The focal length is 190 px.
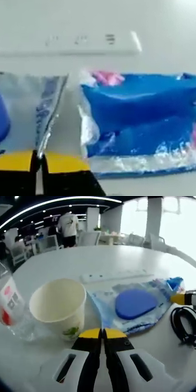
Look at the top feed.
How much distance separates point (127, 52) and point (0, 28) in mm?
220

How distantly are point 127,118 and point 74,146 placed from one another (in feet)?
0.156

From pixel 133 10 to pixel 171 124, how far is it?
25.7 cm

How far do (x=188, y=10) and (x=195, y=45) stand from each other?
5.91 inches

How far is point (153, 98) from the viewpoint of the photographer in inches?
5.49

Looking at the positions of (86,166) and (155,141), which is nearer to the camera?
(86,166)

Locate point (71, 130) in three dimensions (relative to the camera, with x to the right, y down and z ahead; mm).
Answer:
(-22, 28, 159)

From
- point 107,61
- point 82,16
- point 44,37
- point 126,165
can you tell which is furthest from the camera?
point 82,16

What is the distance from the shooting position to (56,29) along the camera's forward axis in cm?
27.1

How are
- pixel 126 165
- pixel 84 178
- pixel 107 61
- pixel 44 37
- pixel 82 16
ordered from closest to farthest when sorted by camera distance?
pixel 84 178 < pixel 126 165 < pixel 107 61 < pixel 44 37 < pixel 82 16

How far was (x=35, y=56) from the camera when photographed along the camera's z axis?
0.737 feet

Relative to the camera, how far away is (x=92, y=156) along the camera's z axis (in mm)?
127

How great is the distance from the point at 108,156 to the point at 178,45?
0.658 ft

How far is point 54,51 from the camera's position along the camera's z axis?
233 millimetres

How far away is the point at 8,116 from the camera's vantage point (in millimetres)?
150

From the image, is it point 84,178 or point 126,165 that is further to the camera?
point 126,165

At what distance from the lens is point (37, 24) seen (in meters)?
0.284

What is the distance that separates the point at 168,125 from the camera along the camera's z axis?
14.8 centimetres

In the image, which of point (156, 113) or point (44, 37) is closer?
point (156, 113)

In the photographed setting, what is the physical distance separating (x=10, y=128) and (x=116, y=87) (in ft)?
0.307

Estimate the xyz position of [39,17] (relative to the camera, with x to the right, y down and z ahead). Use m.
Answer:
(-0.101, -0.144, 0.300)

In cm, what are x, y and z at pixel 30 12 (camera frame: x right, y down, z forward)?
(-12.6, -16.7, 31.9)

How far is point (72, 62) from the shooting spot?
0.716ft
